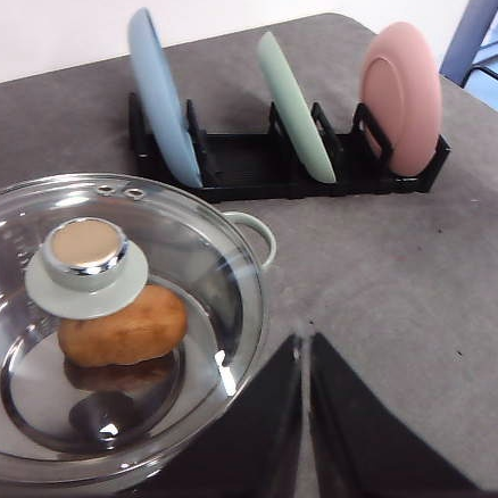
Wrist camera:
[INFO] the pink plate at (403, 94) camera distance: 62.1 cm.
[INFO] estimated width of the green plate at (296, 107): 3.4 cm.
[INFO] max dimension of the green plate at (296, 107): 19.0 cm.
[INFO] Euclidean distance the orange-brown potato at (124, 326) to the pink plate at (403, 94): 41.3 cm.
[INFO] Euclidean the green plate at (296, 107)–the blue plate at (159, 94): 15.2 cm.
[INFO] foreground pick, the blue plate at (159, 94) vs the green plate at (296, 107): The blue plate.
